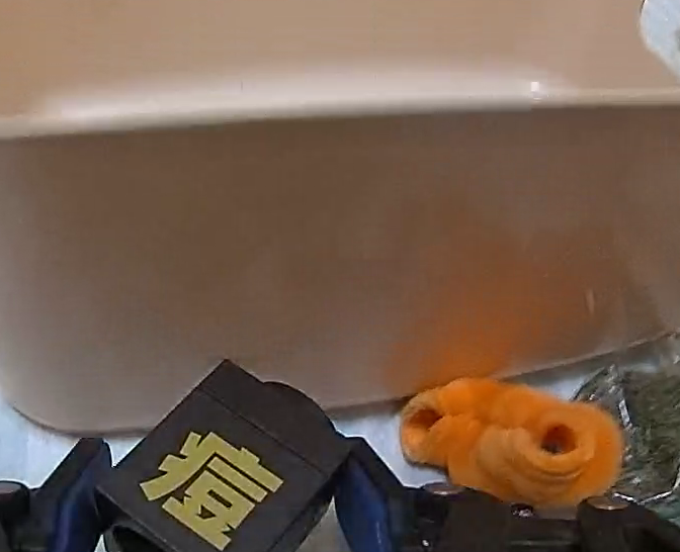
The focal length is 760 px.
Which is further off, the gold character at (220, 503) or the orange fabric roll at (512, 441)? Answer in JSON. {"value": "orange fabric roll"}
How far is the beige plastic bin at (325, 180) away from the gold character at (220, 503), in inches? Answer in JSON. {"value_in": 2.5}
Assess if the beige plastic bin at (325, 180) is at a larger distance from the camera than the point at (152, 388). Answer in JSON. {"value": false}
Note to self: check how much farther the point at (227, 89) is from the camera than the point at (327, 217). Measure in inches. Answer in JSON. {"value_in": 7.2}
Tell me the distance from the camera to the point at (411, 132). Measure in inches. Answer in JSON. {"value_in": 5.5}
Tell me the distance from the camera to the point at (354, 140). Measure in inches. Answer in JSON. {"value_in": 5.4}
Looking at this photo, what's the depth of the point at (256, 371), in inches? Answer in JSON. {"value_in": 7.6}
